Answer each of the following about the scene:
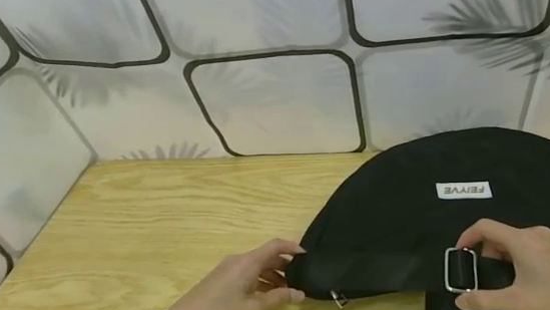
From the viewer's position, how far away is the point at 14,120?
596 mm

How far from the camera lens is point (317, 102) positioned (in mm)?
570

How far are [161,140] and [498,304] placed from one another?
0.474m

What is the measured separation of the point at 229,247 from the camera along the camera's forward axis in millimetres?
558

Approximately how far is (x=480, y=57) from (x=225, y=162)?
0.368 meters

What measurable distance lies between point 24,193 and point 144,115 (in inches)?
6.76

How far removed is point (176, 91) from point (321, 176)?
21.2 cm

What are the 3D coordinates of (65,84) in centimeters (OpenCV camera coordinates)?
(-25.3, -9.6, 61.1)

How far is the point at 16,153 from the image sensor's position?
1.970 ft

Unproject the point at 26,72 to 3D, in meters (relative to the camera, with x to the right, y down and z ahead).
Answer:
(-0.290, -0.109, 0.596)

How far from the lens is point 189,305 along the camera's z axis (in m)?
0.387

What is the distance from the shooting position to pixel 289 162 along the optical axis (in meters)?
0.646

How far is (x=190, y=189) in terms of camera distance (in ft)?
2.127

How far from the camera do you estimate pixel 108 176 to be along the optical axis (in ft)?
2.309

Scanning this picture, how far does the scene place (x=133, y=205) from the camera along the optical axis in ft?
2.117

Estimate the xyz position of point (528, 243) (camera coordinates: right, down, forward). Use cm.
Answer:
(18.6, 7.2, 34.2)
